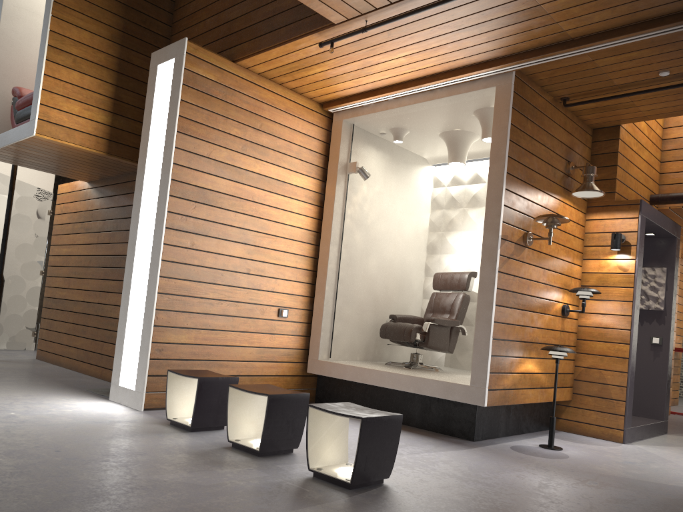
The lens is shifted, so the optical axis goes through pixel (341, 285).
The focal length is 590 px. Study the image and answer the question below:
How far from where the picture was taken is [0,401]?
4532mm

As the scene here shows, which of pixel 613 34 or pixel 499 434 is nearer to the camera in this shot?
pixel 613 34

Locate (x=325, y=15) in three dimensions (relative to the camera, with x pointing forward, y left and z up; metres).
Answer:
(4.27, 0.12, 1.96)

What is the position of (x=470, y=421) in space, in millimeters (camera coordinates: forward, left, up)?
(4881, -1066, -1125)

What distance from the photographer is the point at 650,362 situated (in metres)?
6.58

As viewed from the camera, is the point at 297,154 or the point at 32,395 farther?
the point at 297,154

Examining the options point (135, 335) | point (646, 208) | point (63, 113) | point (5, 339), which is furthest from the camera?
point (5, 339)

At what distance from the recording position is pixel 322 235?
6045 millimetres

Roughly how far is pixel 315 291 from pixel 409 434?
1.82 meters

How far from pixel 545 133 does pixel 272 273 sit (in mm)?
2788

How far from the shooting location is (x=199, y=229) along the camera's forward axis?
16.6 feet

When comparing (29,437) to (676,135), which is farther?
(676,135)

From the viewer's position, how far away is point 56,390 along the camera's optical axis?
17.4 feet

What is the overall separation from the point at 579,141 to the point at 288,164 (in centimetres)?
285

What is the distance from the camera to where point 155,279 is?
4789 millimetres

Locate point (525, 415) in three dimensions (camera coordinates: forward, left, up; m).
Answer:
(5.51, -1.72, -1.21)

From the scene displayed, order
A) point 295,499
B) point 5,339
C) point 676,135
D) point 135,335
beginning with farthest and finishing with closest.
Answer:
point 5,339 > point 676,135 > point 135,335 > point 295,499

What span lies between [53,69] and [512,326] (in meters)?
4.59

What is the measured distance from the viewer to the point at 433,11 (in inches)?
161

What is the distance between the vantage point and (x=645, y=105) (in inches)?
208

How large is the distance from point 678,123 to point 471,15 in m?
4.00

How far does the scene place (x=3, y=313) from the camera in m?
7.83

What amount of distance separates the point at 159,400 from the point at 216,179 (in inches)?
76.1
